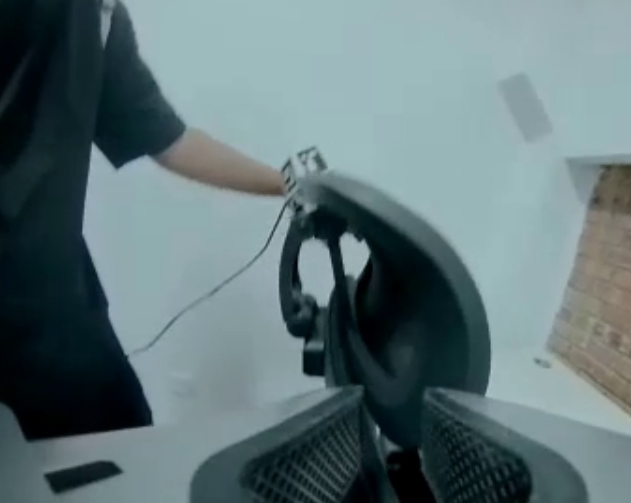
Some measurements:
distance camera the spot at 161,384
Approx. 1.033 meters
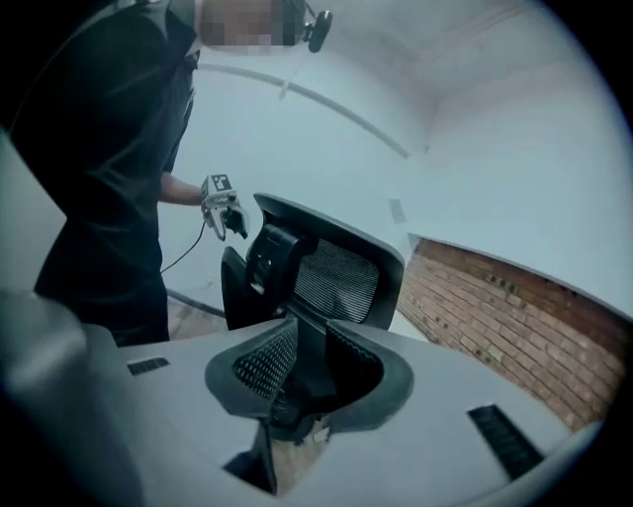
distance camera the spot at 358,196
Approx. 1.228 meters
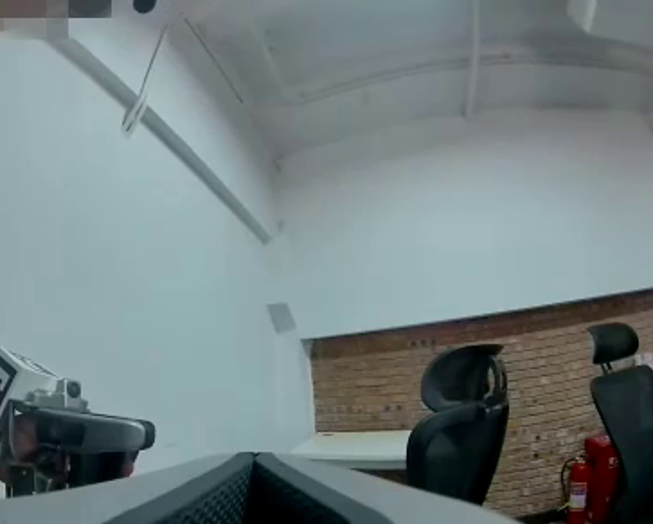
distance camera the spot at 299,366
Approx. 1.782 meters
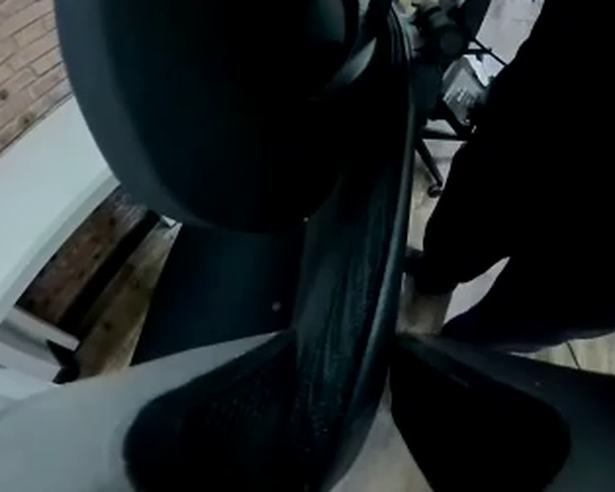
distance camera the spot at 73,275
Approx. 1.178 meters
